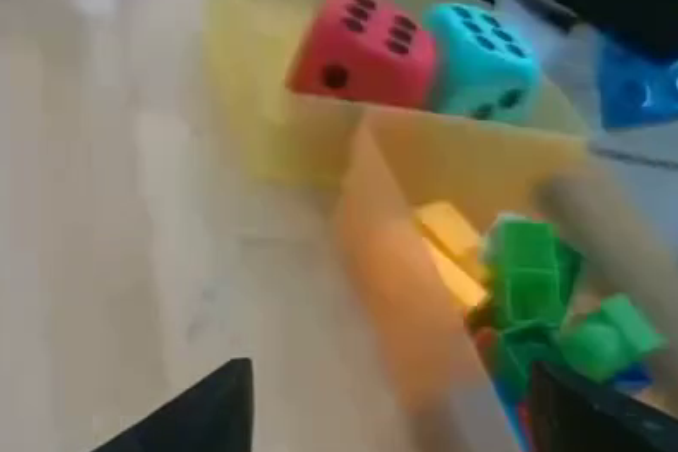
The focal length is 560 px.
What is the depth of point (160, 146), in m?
0.304
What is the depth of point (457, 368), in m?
0.252
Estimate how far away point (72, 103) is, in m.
0.297
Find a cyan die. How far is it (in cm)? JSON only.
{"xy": [486, 78], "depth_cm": 34.7}
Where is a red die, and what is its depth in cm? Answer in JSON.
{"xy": [364, 61], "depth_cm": 31.5}
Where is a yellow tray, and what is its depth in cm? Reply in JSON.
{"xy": [292, 129], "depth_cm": 31.0}
